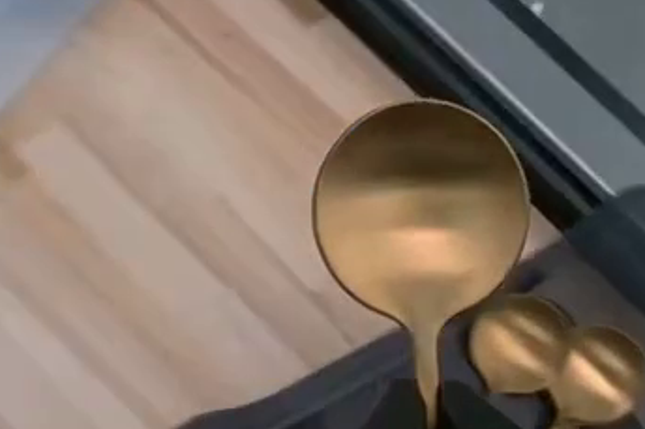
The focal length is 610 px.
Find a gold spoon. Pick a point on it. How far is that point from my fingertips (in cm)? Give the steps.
Where the fingertips would meet: pixel (440, 403), depth ~ 10.9 cm
Gold spoon: pixel (419, 192), depth ~ 12.0 cm
Ahead = object depth - fingertip depth = 12.0 - 10.9 = 1.1 cm
Right of the fingertips ~ -0.3 cm
Down from the fingertips ~ -3.9 cm
Total distance = sqrt(ahead**2 + right**2 + down**2) = sqrt(1.1**2 + (-0.3)**2 + (-3.9)**2) = 4.1 cm
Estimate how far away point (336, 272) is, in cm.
11.8
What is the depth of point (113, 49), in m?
0.269
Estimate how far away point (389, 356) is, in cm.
25.1
